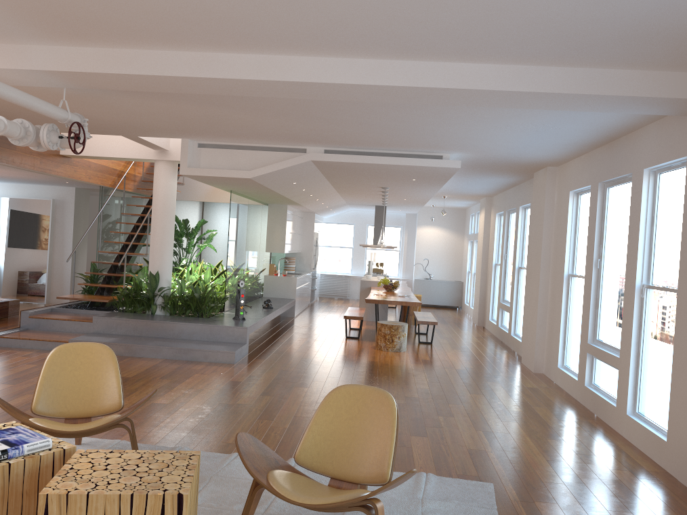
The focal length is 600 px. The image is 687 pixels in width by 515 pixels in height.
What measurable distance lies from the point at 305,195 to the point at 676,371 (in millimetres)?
7213

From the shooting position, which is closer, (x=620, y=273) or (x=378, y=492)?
(x=378, y=492)

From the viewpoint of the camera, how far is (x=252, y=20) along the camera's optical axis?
11.5ft

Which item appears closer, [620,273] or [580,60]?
[580,60]

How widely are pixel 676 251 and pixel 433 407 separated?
2.56m

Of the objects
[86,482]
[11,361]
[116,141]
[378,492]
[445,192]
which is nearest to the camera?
[86,482]

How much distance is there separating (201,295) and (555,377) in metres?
4.86

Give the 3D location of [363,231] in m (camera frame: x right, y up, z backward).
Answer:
(0.57, 0.75, -17.18)

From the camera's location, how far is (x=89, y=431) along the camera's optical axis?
3.63 m

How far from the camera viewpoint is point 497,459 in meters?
4.46

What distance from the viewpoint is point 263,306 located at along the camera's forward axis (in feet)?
33.6

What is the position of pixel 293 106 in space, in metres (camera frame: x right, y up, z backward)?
(-0.44, 1.32, -5.26)

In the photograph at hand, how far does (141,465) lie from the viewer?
2596 mm

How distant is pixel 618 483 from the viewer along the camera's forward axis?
4.13 m

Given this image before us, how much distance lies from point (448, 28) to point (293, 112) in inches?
91.9

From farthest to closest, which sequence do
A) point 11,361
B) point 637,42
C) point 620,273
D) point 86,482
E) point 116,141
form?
point 116,141
point 11,361
point 620,273
point 637,42
point 86,482

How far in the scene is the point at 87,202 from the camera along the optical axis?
12.5m

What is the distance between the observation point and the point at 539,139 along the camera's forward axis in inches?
239

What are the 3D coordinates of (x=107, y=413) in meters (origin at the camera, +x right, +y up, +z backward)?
(-1.57, -1.03, -3.99)

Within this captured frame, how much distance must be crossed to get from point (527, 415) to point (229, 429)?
286 cm

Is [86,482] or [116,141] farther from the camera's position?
[116,141]

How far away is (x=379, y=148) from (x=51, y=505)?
221 inches

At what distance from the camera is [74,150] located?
4.83 m
